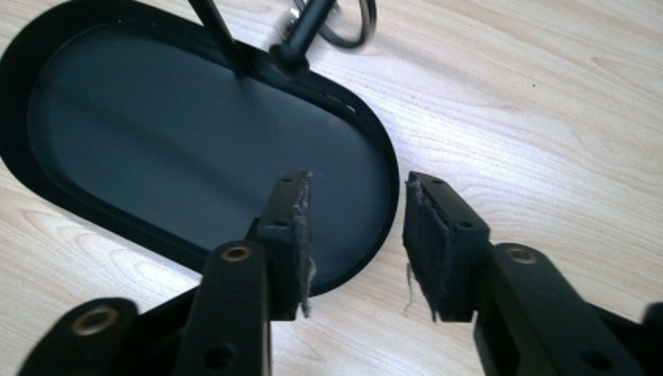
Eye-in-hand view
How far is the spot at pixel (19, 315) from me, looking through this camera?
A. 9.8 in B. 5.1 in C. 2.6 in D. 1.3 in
A

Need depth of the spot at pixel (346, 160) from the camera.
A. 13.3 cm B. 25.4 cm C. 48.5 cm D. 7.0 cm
B

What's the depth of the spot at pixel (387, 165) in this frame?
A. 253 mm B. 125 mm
A

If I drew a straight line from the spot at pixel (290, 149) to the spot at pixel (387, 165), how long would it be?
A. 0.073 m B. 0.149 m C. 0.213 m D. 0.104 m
A

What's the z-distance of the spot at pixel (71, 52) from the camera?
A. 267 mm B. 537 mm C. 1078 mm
A

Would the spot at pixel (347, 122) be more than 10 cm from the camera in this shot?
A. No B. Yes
B

